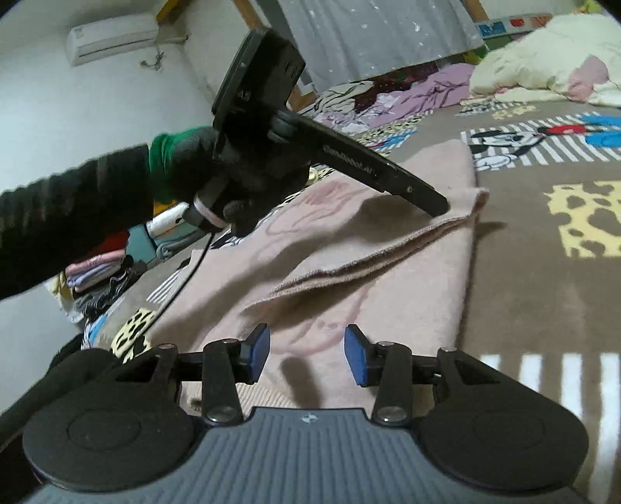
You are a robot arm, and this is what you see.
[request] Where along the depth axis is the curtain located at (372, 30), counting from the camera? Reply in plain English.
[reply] Around 126.8 centimetres.
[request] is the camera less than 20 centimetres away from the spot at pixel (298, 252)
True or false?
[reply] False.
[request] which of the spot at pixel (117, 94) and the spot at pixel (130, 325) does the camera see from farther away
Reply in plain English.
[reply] It's the spot at pixel (117, 94).
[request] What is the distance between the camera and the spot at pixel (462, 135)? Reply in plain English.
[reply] It's about 49.9 centimetres away.
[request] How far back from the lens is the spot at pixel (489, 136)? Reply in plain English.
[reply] 41.5 centimetres.
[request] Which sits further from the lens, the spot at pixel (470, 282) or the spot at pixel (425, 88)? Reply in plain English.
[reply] It would be the spot at pixel (425, 88).
